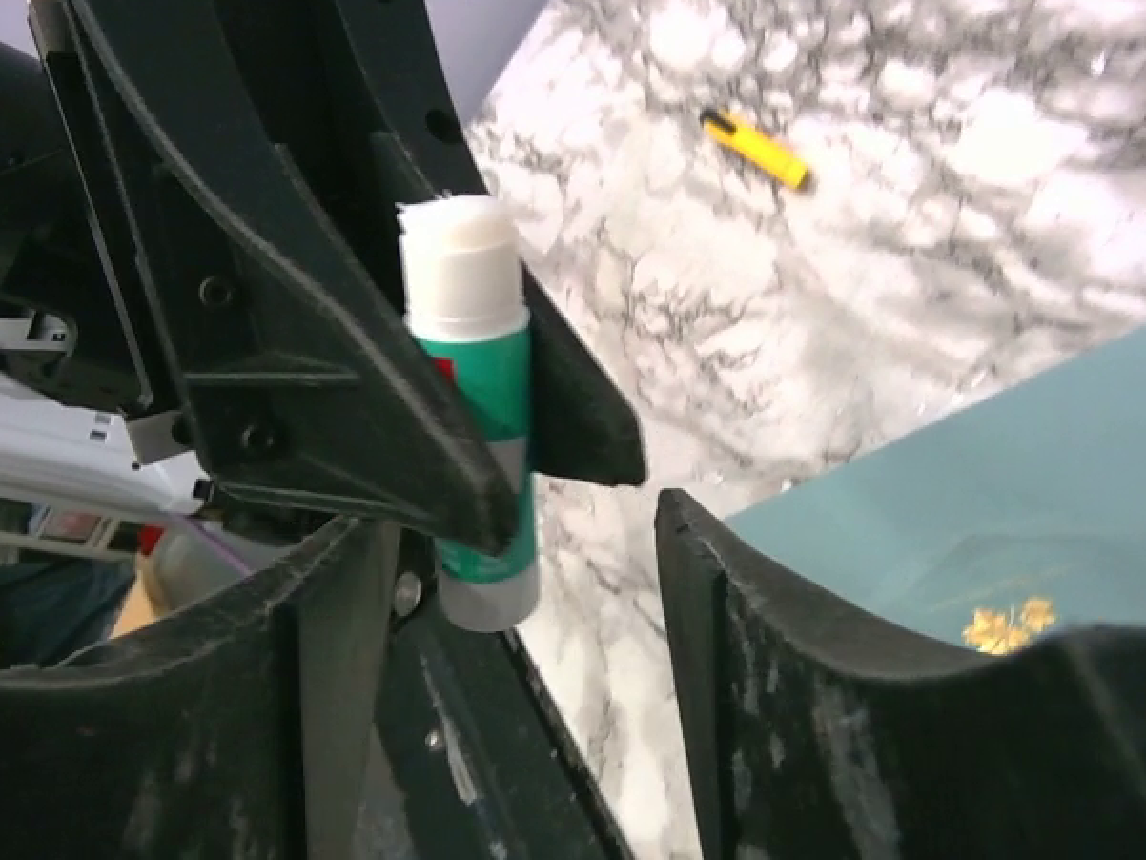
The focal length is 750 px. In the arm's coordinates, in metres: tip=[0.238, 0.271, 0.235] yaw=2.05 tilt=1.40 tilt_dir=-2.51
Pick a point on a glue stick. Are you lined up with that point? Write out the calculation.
Glue stick: at (494, 380)
Where the gripper would land if lowered vertically: (525, 505)
Error right in the image: about 0.027 m (measured in the arm's xy plane; from this camera angle, the point appears left of the landing spot)
Error up in the image: about 0.004 m
Image right, in the arm's axes = (cos(yaw), sin(yaw)) = (cos(2.05), sin(2.05)) = (-0.461, 0.887)
Image up, in the arm's axes = (-sin(yaw), cos(yaw)) = (-0.887, -0.461)
Move = error right * image right + error up * image up = 0.027 * (-0.461, 0.887) + 0.004 * (-0.887, -0.461) = (-0.016, 0.022) m
Target = tip + move = (0.238, 0.271) + (-0.016, 0.022) = (0.222, 0.293) m
Length of the move = sqrt((-0.016)^2 + 0.022^2) = 0.027 m
Lined up (within 0.02 m)? 0.027 >= 0.02, so no
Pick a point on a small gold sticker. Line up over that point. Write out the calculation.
Small gold sticker: at (1007, 624)
Where the gripper would land if lowered vertically: (525, 505)
Error right in the image: about 0.033 m
Error up in the image: about 0.002 m
Image right, in the arm's axes = (cos(yaw), sin(yaw)) = (cos(2.05), sin(2.05)) = (-0.461, 0.887)
Image up, in the arm's axes = (-sin(yaw), cos(yaw)) = (-0.887, -0.461)
Move = error right * image right + error up * image up = 0.033 * (-0.461, 0.887) + 0.002 * (-0.887, -0.461) = (-0.017, 0.028) m
Target = tip + move = (0.238, 0.271) + (-0.017, 0.028) = (0.221, 0.299) m
Length of the move = sqrt((-0.017)^2 + 0.028^2) = 0.033 m
Lined up before moving (within 0.02 m)? 0.033 >= 0.02, so no
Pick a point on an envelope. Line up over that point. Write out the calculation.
Envelope: at (1026, 496)
Where the gripper would land if lowered vertically: (525, 505)
Error right in the image: about 0.051 m
Error up in the image: about 0.047 m
Image right, in the arm's axes = (cos(yaw), sin(yaw)) = (cos(2.05), sin(2.05)) = (-0.461, 0.887)
Image up, in the arm's axes = (-sin(yaw), cos(yaw)) = (-0.887, -0.461)
Move = error right * image right + error up * image up = 0.051 * (-0.461, 0.887) + 0.047 * (-0.887, -0.461) = (-0.065, 0.024) m
Target = tip + move = (0.238, 0.271) + (-0.065, 0.024) = (0.173, 0.295) m
Length of the move = sqrt((-0.065)^2 + 0.024^2) = 0.069 m
Lined up before moving (within 0.02 m)? 0.069 >= 0.02, so no
